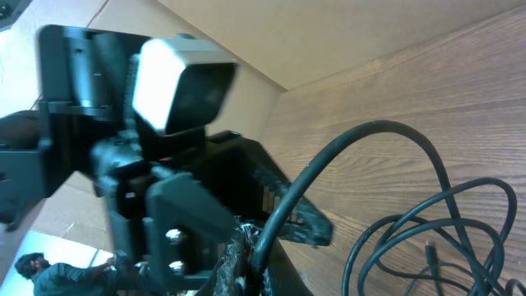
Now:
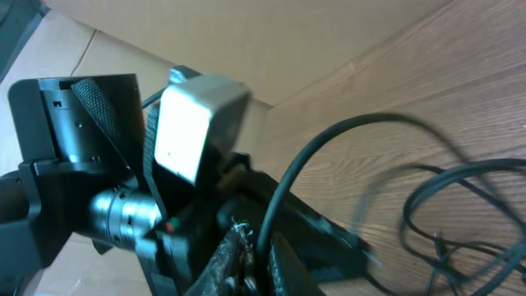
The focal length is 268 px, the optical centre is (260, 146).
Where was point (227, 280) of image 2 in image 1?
on the gripper
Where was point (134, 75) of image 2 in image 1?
moved
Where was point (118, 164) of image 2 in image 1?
moved
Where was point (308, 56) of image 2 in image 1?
[335, 45]
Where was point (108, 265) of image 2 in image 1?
[102, 215]
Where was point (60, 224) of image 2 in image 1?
moved
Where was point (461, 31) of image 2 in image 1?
[501, 48]
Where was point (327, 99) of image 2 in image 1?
[345, 92]
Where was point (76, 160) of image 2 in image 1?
moved
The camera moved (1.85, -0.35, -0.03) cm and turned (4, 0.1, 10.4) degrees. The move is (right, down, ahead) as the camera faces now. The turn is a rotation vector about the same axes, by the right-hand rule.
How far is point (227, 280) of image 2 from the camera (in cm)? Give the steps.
In image 1: it moves with the camera, so can't triangulate
Depth: about 6.1 cm
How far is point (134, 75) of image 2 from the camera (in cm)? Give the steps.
In image 1: it moved, so can't triangulate
Depth: about 18.8 cm
